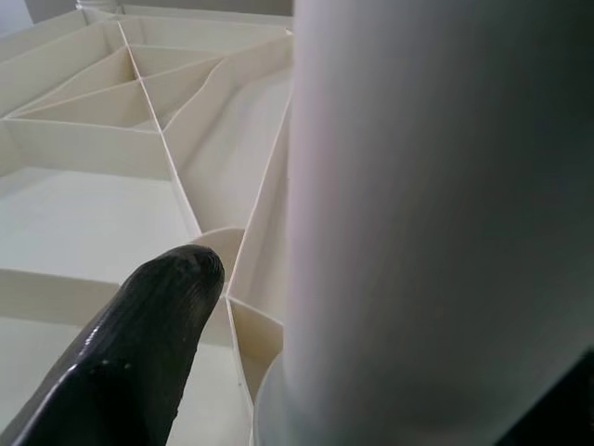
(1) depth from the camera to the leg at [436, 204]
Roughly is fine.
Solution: It's roughly 2 inches from the lens.
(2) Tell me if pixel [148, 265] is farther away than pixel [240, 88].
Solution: nope
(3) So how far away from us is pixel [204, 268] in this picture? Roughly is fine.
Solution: About 3 inches.
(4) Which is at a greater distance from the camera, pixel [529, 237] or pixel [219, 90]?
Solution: Probably pixel [219, 90].
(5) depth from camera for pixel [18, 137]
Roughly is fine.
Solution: I'd estimate 10 inches.
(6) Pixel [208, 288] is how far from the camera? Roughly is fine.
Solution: Its depth is about 3 inches.
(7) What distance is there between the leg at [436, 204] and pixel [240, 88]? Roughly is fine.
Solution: Around 14 inches.
